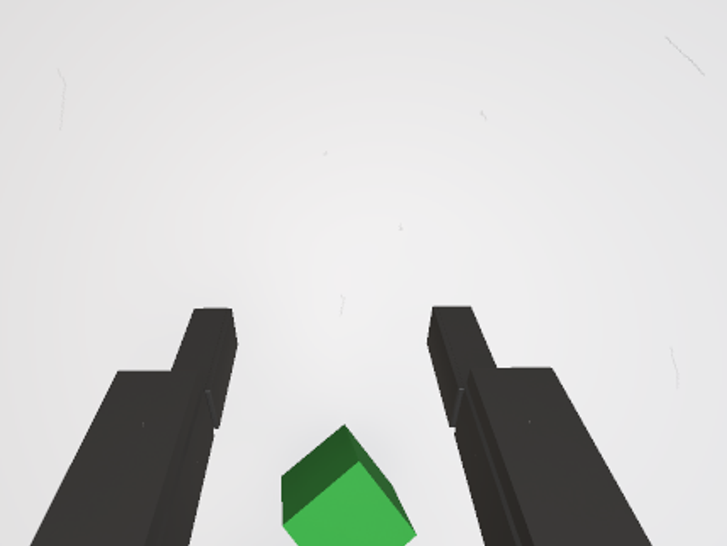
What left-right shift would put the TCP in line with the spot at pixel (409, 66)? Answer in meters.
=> Should be 0.030 m right.
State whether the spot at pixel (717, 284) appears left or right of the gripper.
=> For the spot at pixel (717, 284), it's right.
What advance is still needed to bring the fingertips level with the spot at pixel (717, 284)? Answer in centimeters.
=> Approximately 3.5 cm.
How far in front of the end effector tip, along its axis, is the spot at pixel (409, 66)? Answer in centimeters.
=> That'd be 7.1 cm.
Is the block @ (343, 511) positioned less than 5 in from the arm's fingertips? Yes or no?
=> yes
